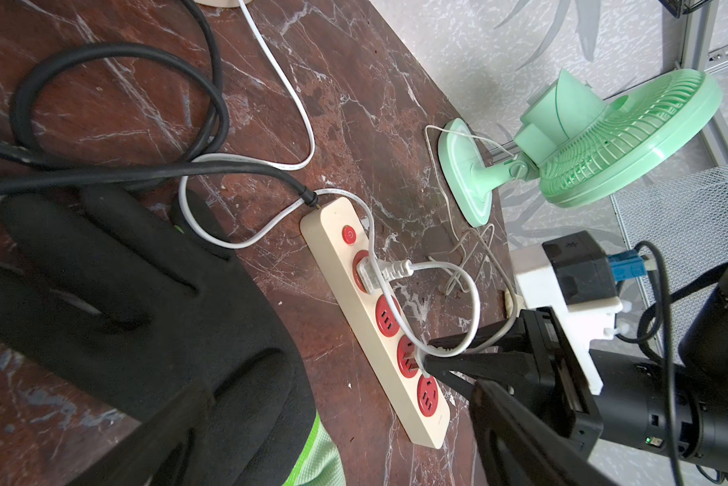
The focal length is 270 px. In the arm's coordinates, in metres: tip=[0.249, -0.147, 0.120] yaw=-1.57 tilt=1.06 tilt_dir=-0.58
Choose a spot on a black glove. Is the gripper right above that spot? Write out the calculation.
Black glove: at (121, 295)
Where the gripper would land: (221, 378)
Error right in the image ~ -0.057 m
Error up in the image ~ 0.038 m
Image right, in the arm's axes = (cos(yaw), sin(yaw)) = (cos(-1.57), sin(-1.57)) = (0.001, -1.000)
Image up, in the arm's axes = (-sin(yaw), cos(yaw)) = (1.000, 0.001)
Move = error right * image right + error up * image up = -0.057 * (0.001, -1.000) + 0.038 * (1.000, 0.001) = (0.038, 0.057) m
Target = tip + move = (0.249, -0.147) + (0.038, 0.057) = (0.287, -0.090) m
Distance to move = sqrt(0.038**2 + 0.057**2) = 0.069 m
Lined up (within 0.02 m)? 0.069 >= 0.02, so no
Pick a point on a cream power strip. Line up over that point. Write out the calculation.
Cream power strip: at (331, 223)
Where the gripper would land: (221, 378)
Error right in the image ~ 0.068 m
Error up in the image ~ 0.107 m
Image right, in the arm's axes = (cos(yaw), sin(yaw)) = (cos(-1.57), sin(-1.57)) = (0.001, -1.000)
Image up, in the arm's axes = (-sin(yaw), cos(yaw)) = (1.000, 0.001)
Move = error right * image right + error up * image up = 0.068 * (0.001, -1.000) + 0.107 * (1.000, 0.001) = (0.107, -0.068) m
Target = tip + move = (0.249, -0.147) + (0.107, -0.068) = (0.356, -0.215) m
Distance to move = sqrt(0.107**2 + (-0.068)**2) = 0.127 m
Lined up before moving (within 0.02 m)? 0.127 >= 0.02, so no
